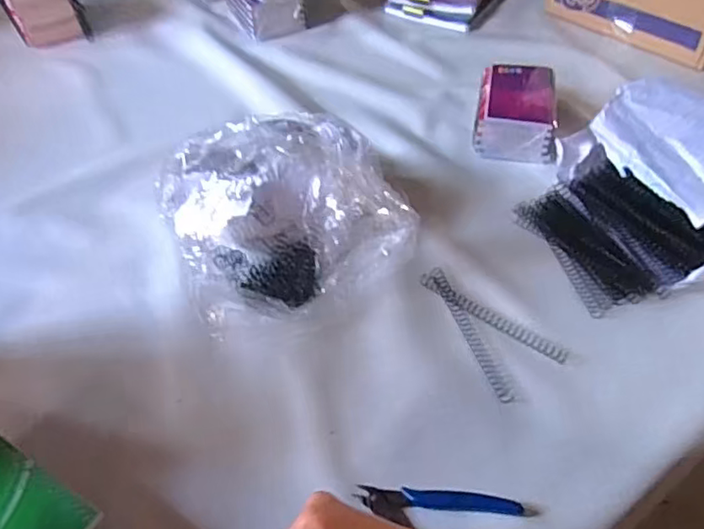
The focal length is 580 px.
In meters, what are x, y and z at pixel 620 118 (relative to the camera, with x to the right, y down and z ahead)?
(0.268, -0.144, 0.557)

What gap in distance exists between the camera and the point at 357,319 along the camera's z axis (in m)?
0.55

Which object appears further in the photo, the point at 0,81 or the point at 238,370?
the point at 0,81

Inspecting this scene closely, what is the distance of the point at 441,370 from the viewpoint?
516mm

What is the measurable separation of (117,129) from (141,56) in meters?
0.17

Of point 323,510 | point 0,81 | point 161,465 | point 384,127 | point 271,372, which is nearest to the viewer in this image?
point 323,510

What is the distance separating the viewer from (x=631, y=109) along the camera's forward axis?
22.01 inches

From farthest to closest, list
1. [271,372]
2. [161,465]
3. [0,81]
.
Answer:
[0,81], [271,372], [161,465]

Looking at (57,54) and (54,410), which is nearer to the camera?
(54,410)

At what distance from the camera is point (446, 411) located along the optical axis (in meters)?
0.49

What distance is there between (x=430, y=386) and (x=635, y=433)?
17.2 centimetres

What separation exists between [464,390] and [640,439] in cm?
14.6

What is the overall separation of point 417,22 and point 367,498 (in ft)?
2.55

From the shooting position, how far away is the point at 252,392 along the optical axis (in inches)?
20.52

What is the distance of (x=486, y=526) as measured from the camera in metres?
0.42

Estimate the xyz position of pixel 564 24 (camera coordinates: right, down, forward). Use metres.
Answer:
(0.352, -0.393, 0.934)

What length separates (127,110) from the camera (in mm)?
842

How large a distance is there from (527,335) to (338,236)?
0.21m

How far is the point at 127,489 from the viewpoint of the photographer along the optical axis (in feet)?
1.54

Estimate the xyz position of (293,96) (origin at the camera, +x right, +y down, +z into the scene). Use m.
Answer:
(-0.078, -0.237, 0.841)

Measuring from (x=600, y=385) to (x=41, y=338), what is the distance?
517 mm

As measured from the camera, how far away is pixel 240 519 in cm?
44.9
